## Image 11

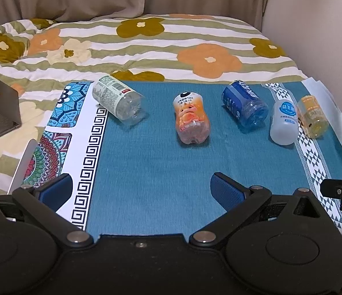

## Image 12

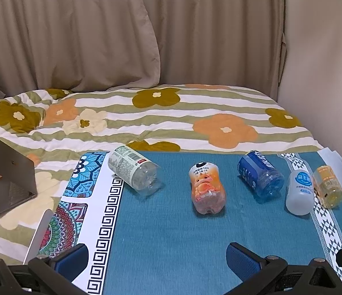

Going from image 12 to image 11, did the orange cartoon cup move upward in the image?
yes
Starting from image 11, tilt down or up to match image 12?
up
